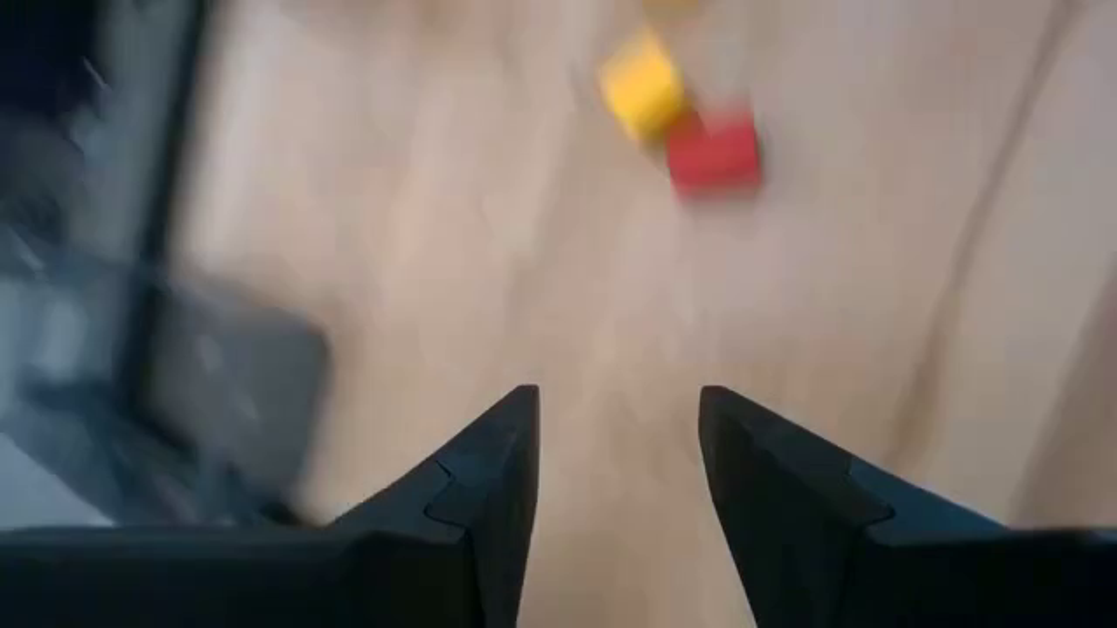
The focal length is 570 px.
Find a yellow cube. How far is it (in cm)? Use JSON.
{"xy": [641, 81], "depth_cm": 25.0}
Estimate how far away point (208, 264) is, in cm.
41.3
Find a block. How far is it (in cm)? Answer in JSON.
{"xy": [711, 145], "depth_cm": 24.6}
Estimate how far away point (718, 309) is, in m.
0.265
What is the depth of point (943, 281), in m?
0.228
